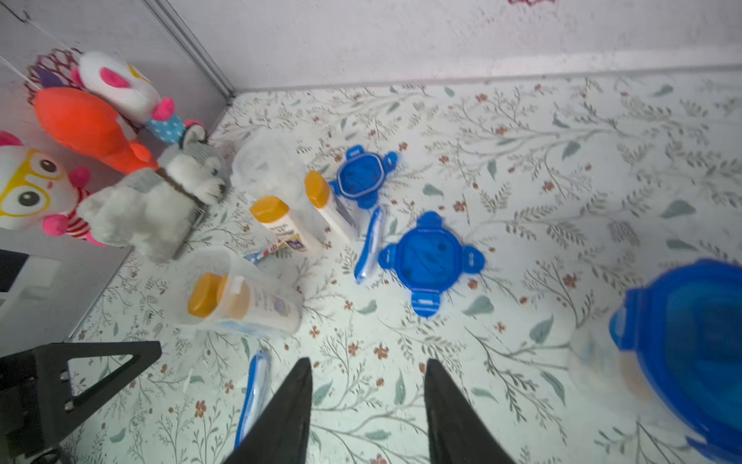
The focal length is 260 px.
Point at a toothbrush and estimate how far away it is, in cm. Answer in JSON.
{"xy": [367, 260], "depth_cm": 34.8}
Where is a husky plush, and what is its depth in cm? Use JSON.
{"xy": [145, 213], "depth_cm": 43.4}
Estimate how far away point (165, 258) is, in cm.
46.5
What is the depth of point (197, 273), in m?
0.268
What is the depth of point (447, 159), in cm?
39.7
